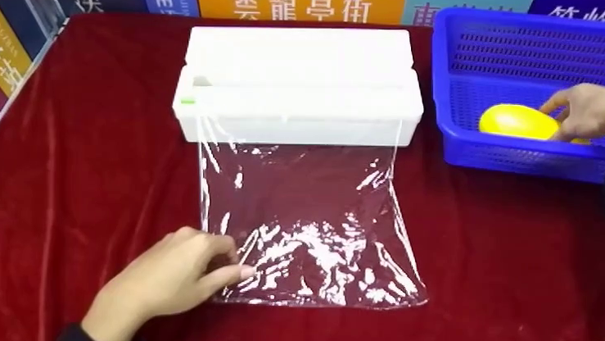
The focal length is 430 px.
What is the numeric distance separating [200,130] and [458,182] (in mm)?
365

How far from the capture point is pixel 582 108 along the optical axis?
0.52 meters

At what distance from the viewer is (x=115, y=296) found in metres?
0.39

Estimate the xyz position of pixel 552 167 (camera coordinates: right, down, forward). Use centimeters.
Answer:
(33.0, -0.3, 57.7)

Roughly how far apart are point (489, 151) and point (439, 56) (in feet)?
0.49

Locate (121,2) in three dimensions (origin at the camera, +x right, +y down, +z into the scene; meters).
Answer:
(-0.348, -0.322, 0.834)

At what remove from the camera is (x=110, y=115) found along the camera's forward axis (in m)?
0.67

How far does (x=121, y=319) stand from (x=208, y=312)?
12.7cm

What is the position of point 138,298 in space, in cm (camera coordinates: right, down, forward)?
(-15.1, 11.8, 38.9)

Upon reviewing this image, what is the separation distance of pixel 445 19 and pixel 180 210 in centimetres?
47.4

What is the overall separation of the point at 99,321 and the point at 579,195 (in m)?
0.61

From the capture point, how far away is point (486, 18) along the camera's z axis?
2.253 ft

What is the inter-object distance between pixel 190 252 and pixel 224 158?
17.6 cm

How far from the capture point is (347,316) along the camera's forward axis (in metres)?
0.49

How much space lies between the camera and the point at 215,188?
55.8cm

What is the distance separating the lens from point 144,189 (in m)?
0.59

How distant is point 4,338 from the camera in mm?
474

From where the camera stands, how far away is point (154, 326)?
0.48 m
